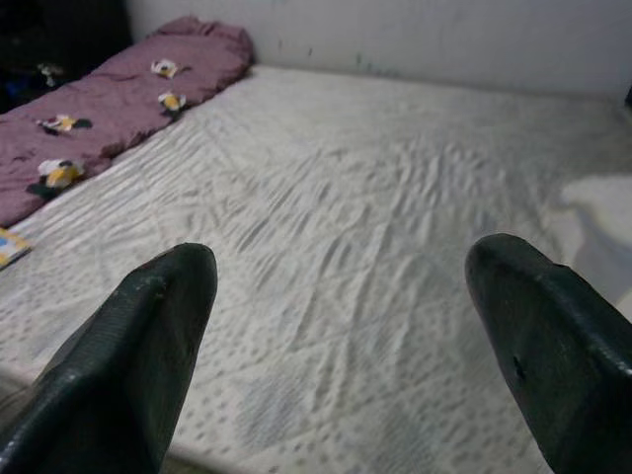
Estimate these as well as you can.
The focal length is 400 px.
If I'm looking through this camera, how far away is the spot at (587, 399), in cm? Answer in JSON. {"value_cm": 6.0}
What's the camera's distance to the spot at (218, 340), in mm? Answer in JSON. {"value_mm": 508}
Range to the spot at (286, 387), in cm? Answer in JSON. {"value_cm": 45.7}
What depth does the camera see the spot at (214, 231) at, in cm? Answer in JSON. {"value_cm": 69.0}
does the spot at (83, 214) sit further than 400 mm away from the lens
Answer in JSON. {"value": true}
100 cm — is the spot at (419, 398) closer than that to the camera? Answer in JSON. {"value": true}
